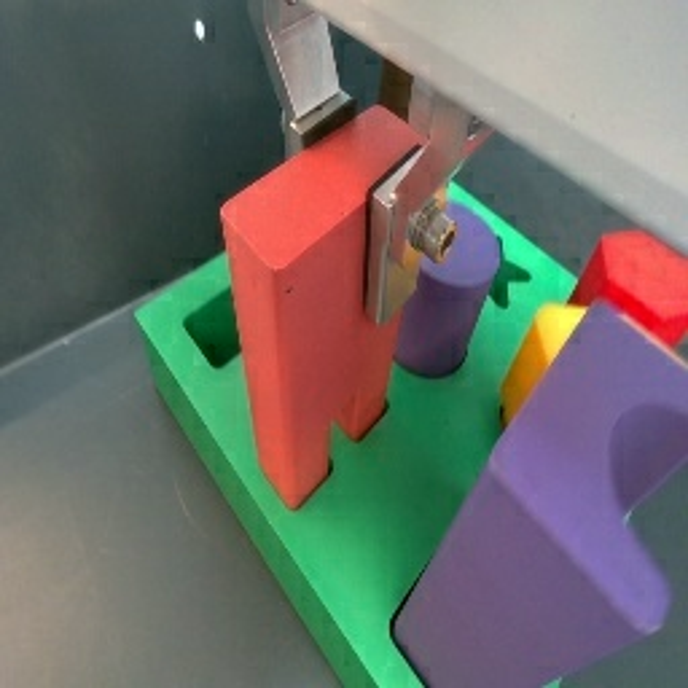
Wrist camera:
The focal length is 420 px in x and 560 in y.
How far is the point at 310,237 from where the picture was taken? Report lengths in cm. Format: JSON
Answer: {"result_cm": 10.7}
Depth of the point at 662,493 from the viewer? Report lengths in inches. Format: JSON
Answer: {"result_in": 10.2}
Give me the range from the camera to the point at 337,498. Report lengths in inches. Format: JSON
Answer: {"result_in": 7.3}
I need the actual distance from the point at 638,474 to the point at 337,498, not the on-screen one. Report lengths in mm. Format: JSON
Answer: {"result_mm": 112}
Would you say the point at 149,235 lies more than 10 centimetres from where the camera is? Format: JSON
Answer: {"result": true}
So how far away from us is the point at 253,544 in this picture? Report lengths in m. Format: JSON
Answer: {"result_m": 0.221}
